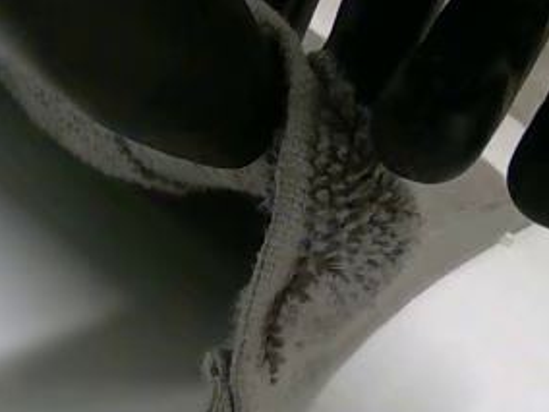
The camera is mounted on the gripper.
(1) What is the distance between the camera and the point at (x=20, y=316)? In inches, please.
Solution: It's about 6.5 inches away.
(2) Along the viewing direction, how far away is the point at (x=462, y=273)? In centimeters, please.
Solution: Somewhere near 31.1 centimeters.
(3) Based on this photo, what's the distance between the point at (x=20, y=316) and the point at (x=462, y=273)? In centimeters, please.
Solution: Roughly 19.7 centimeters in a straight line.
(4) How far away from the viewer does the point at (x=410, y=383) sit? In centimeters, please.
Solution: Somewhere near 22.4 centimeters.
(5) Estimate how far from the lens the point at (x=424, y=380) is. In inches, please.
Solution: 9.0 inches, roughly.
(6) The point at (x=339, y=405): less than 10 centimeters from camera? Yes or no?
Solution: no
